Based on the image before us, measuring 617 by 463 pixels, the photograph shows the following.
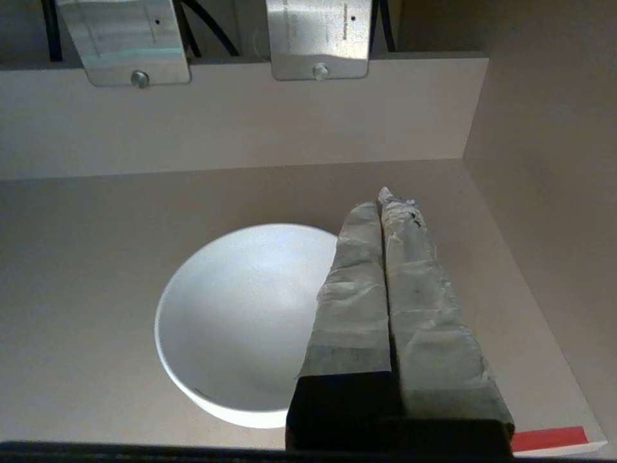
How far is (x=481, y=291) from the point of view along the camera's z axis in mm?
286

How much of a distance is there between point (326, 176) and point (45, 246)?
238mm

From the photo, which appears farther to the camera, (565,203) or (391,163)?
(391,163)

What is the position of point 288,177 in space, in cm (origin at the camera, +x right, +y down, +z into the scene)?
(-1.8, -5.0, 39.2)

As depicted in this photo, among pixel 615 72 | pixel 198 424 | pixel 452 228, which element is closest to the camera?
pixel 615 72

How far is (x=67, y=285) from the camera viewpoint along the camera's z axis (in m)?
0.317

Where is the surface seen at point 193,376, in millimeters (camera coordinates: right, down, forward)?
(-55, 70, 205)

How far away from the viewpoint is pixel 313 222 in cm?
34.8

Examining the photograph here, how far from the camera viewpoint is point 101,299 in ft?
1.003

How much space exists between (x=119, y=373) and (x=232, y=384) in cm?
8.4

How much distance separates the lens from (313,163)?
40.5 cm

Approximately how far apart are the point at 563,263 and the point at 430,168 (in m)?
0.176

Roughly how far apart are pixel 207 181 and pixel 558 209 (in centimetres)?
29.0

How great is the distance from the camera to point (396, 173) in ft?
1.284

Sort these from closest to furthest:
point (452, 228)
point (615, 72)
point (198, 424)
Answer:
point (615, 72) → point (198, 424) → point (452, 228)

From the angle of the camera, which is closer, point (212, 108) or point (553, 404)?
point (553, 404)

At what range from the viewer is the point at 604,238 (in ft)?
0.672

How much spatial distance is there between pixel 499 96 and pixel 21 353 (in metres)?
0.386

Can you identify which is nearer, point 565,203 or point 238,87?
point 565,203

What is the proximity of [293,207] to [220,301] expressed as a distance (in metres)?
0.135

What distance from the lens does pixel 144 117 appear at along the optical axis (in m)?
0.370

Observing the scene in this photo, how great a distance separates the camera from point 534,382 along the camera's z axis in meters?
0.235

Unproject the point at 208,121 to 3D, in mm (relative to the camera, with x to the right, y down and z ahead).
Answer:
(-87, -97, 373)
